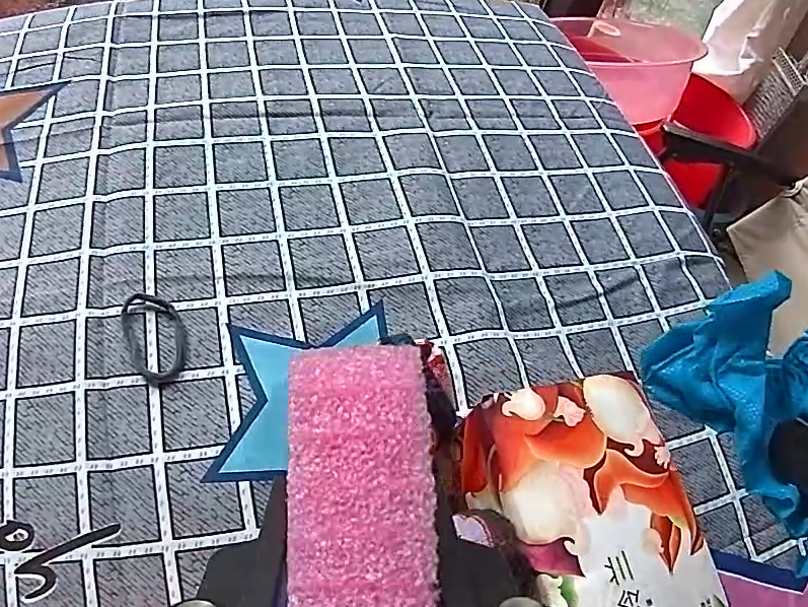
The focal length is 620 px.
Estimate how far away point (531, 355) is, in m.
0.344
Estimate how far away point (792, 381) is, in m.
0.149
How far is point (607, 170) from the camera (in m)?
0.435
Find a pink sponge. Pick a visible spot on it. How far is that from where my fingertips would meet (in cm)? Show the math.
Where the fingertips would meet: pixel (351, 502), depth ≈ 13.1 cm
Pink sponge: pixel (360, 561), depth ≈ 8.1 cm
Forward = object depth - fingertip depth = 8.1 - 13.1 = -5.0 cm
Right of the fingertips ≈ 0.1 cm
Down from the fingertips ≈ -0.5 cm
Straight-line distance = √(forward² + right² + down²) = √((-5.0)² + 0.1² + (-0.5)²) = 5.0 cm
